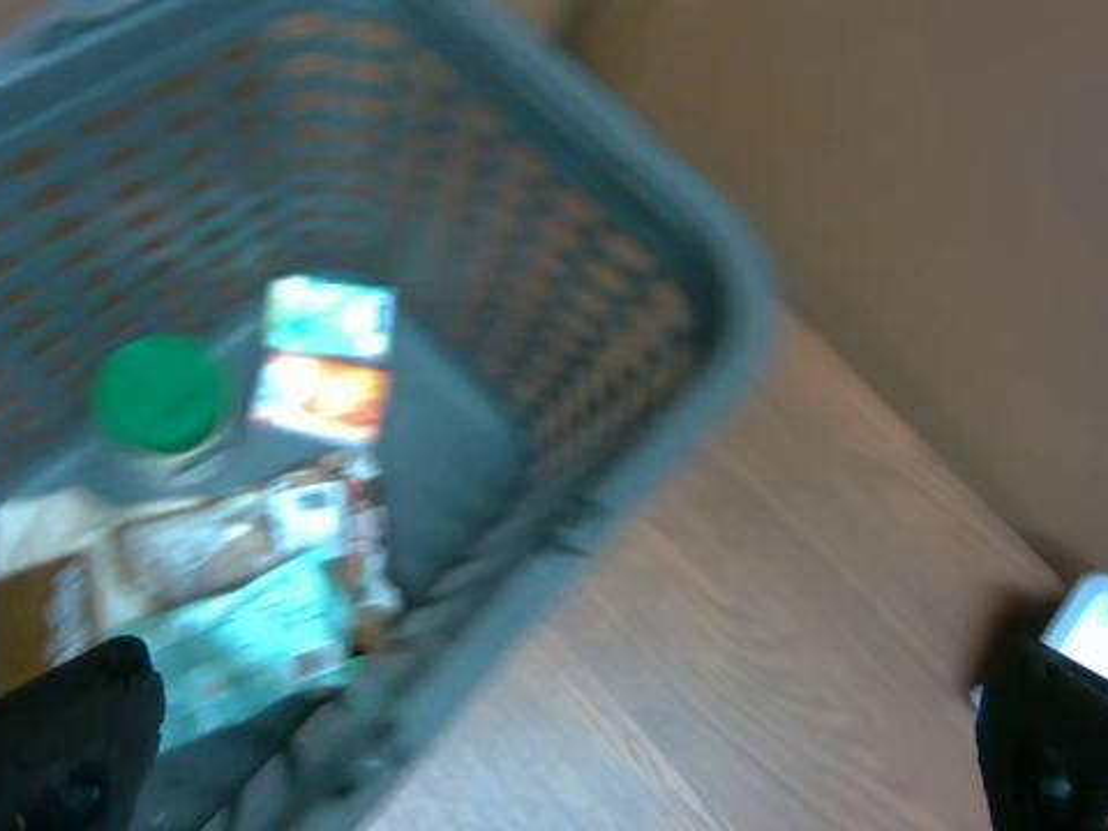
Query: gripper aperture needed for the green lid at (x=160, y=391), in m? Use a full sentence.
Result: The physical width of the green lid at (x=160, y=391) comes out to 0.070 m.
Query: Depth comparison between the grey basket at (x=51, y=206) and the green lid at (x=160, y=391): which is farther? Use a full sentence.
Result: Comparing the grey basket at (x=51, y=206) with the green lid at (x=160, y=391), the object at greater depth is the green lid.
